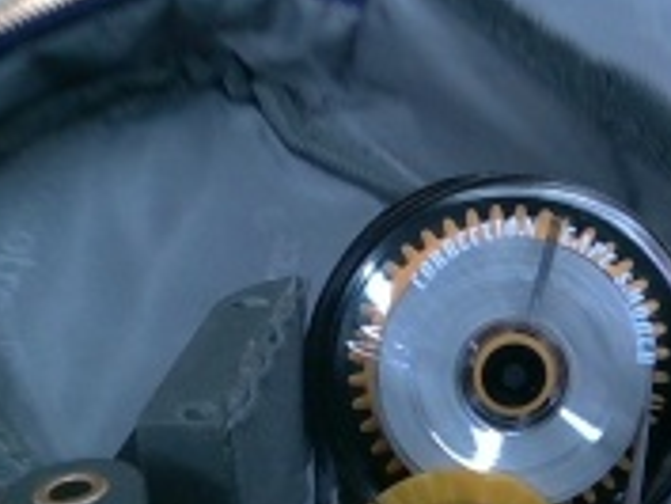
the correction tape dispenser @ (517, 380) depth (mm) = 86
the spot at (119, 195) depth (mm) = 175
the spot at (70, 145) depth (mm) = 179
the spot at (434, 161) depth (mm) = 172
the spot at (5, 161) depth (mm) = 171
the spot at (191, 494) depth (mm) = 69
